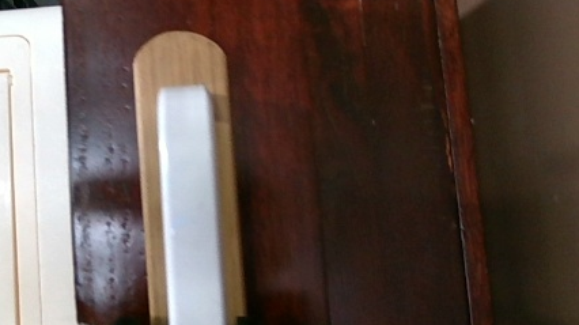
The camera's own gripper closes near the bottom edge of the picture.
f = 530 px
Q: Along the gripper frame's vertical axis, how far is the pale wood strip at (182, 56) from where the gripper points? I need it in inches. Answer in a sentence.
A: The gripper's vertical error to the pale wood strip at (182, 56), expressed in its own frame, is 3.2in up.
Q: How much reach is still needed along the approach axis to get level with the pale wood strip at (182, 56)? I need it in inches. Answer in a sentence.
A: The along-axis distance from the fingertips to the pale wood strip at (182, 56) works out to 0.5in.
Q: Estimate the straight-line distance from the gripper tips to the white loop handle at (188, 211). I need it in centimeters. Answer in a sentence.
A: The white loop handle at (188, 211) sits 4.7cm from the gripper's fingertips.
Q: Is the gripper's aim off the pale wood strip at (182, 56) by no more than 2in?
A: No
